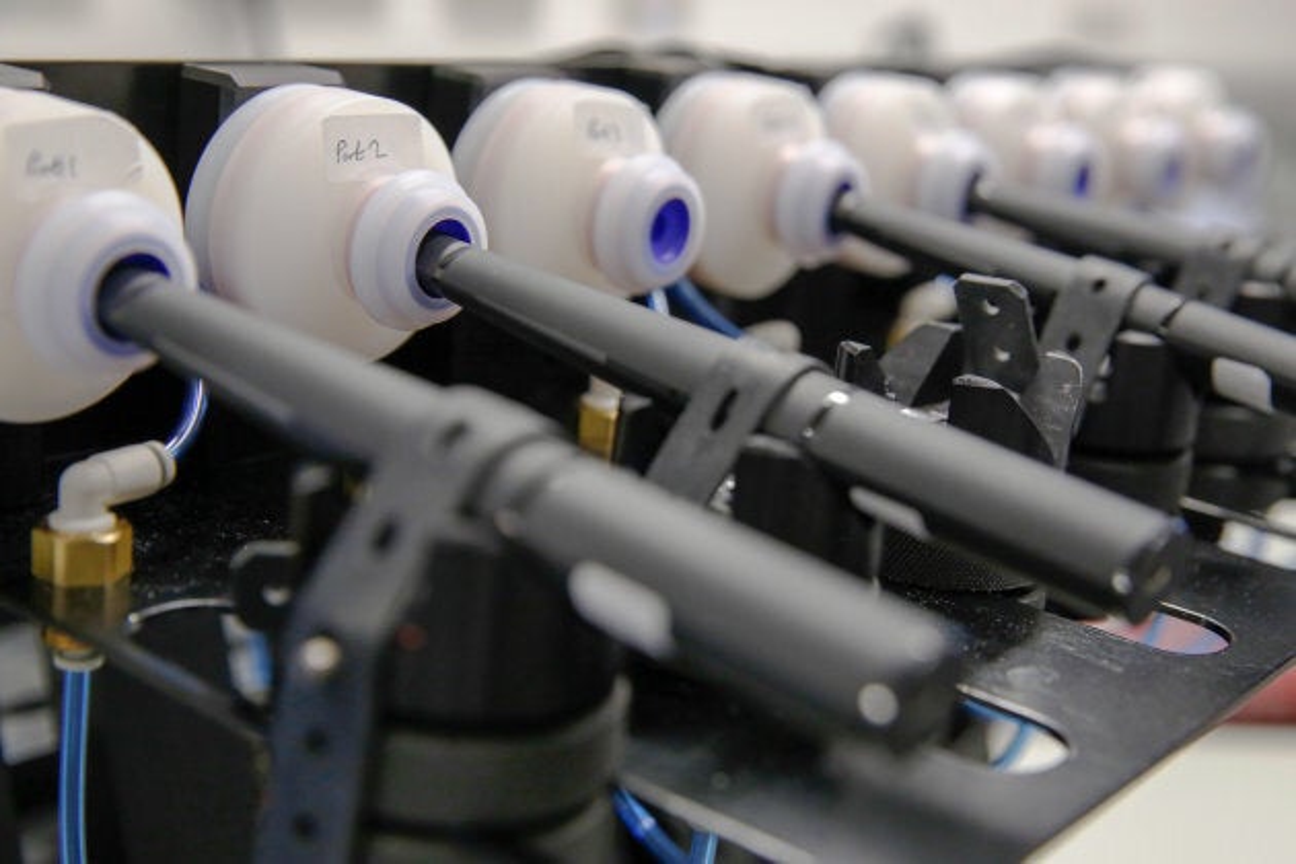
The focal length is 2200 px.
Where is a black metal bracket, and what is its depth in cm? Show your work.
Position in the image: (1013, 375)
Endpoints: (972, 276), (1050, 463)
Apparent size = sqrt((1050 - 972)^2 + (463 - 276)^2) = 203 px
True size ≈ 5.4 cm
Distance = focal length * true size / apparent size = 2200 * 5.4 / 203 = 58.5 cm
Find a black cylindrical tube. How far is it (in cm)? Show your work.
Position in the image: (583, 521)
Endpoints: (114, 286), (947, 700)
Apparent size = sqrt((947 - 114)^2 + (700 - 286)^2) = 930 px
True size ≈ 18.0 cm
Distance = focal length * true size / apparent size = 2200 * 18.0 / 930 = 42.6 cm
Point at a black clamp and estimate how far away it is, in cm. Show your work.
Position in the image: (725, 418)
Endpoints: (665, 488), (778, 352)
Apparent size = sqrt((778 - 665)^2 + (488 - 352)^2) = 177 px
True size ≈ 4.0 cm
Distance = focal length * true size / apparent size = 2200 * 4.0 / 177 = 49.7 cm
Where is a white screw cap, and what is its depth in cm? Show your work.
Position in the image: (951, 171)
Endpoints: (934, 214), (965, 132)
Apparent size = sqrt((965 - 934)^2 + (214 - 132)^2) = 88 px
True size ≈ 3.1 cm
Distance = focal length * true size / apparent size = 2200 * 3.1 / 88 = 77.5 cm
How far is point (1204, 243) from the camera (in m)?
0.732
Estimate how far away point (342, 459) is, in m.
0.460
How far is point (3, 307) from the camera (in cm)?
51.1
